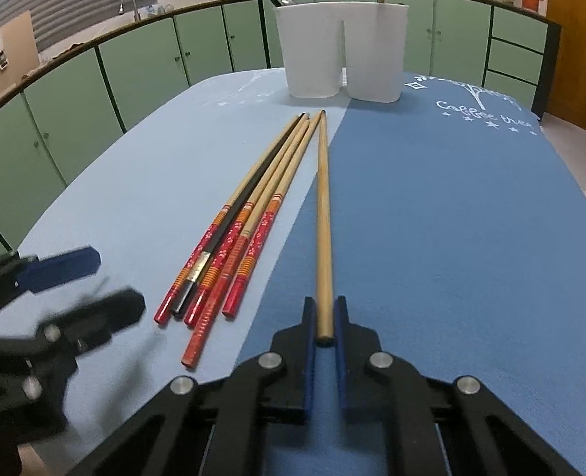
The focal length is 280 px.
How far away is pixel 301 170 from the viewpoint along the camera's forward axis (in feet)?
0.684

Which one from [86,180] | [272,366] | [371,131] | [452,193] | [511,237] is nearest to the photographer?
[272,366]

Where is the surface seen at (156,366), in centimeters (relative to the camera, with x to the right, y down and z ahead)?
(-6.9, 6.2, 11.8)

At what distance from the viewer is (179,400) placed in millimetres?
62

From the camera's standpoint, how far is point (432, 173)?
18.9 cm

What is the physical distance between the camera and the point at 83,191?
258mm

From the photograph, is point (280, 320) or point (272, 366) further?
point (280, 320)

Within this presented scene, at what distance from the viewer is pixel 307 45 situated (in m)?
0.266

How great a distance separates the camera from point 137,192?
0.748 feet

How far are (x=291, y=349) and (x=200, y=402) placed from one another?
0.035 metres

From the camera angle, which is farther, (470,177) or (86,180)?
(86,180)

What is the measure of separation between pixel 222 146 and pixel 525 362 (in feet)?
0.932

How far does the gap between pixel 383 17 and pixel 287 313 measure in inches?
11.31

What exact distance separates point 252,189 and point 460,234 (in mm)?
141

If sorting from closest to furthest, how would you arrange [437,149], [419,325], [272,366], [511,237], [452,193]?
[272,366], [419,325], [511,237], [452,193], [437,149]

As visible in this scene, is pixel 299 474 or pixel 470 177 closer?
pixel 299 474

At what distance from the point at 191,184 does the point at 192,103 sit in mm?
232

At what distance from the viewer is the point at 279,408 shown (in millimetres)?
65

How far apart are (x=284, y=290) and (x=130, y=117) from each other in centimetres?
156.0

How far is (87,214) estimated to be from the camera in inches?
8.76

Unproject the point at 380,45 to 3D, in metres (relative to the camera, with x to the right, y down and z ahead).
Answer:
(0.087, -0.206, 0.240)

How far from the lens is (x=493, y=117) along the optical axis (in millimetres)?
251

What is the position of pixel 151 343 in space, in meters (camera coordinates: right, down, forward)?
(-0.075, 0.054, 0.127)
